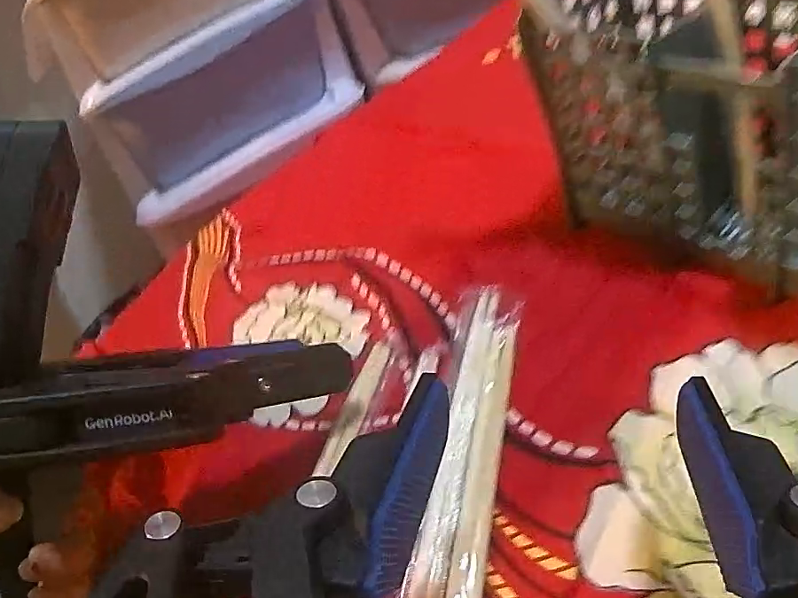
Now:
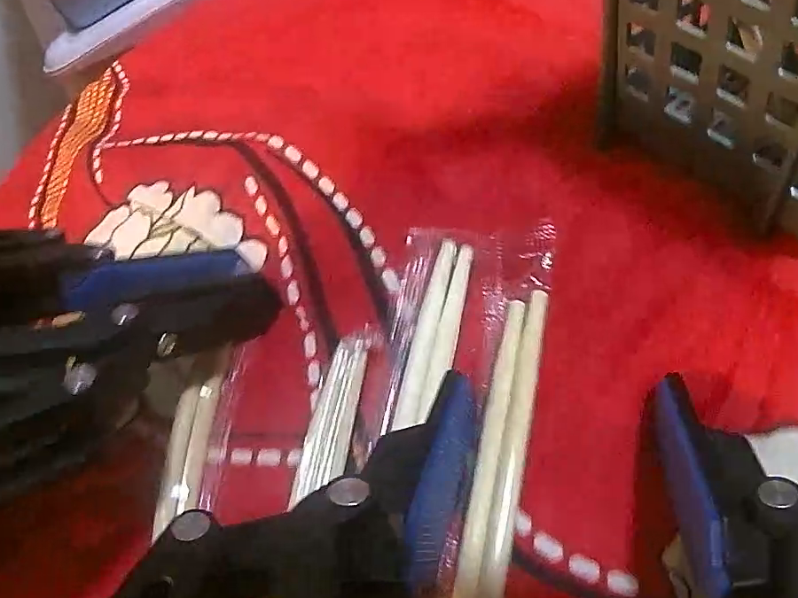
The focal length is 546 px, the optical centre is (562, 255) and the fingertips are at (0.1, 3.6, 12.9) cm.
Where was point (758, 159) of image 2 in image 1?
[654, 217]
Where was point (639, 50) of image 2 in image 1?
[578, 169]
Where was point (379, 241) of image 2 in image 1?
[443, 300]
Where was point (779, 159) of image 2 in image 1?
[662, 214]
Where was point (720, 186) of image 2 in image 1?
[649, 239]
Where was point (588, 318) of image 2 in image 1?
[564, 324]
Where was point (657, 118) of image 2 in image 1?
[600, 207]
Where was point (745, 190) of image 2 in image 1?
[658, 239]
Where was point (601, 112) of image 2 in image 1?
[567, 210]
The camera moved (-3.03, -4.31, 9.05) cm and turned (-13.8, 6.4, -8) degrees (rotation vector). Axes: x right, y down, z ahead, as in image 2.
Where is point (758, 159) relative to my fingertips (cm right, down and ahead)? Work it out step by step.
Same point in image 1: (654, 217)
Lens distortion: small
With the camera's turn undone = (654, 217) rotated by (13.8, -6.4, 8) degrees = (609, 91)
Parallax in x = 609 − 758 = -149 px
Pixels from centre = 609 − 562 = 47 px
Depth = (focal length × move right − pixels from centre × move ahead) ÷ parallax = (546 × (-3.03) − 47 × 9.05) ÷ (-149) = (-1654.38 − 425.35) ÷ (-149) = -2079.73 ÷ (-149) = 14.0 cm
Right of the camera ≈ 5.3 cm
Down from the camera ≈ -2.6 cm
From the fingertips = (right, down, depth) − fingertips = (5.3, -2.6, 14.0) − (0.1, 3.6, 12.9) = (5.2, -6.2, 1.1) cm
Would closing now pinch that exact spot? no
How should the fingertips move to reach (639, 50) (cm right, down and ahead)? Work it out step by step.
Same point in image 1: (578, 169)
Lens distortion: small
With the camera's turn undone = (578, 169) rotated by (13.8, -6.4, 8) degrees = (538, 25)
Parallax in x = 538 − 639 = -101 px
Pixels from centre = 538 − 562 = -24 px
Depth = (focal length × move right − pixels from centre × move ahead) ÷ parallax = (546 × (-3.03) − (-24) × 9.05) ÷ (-101) = (-1654.38 − (-217.2)) ÷ (-101) = -1437.18 ÷ (-101) = 14.2 cm
Right of the camera ≈ 2.1 cm
Down from the camera ≈ -5.7 cm
From the fingertips = (right, down, depth) − fingertips = (2.1, -5.7, 14.2) − (0.1, 3.6, 12.9) = (2.0, -9.3, 1.3) cm
Would closing now pinch that exact spot? no
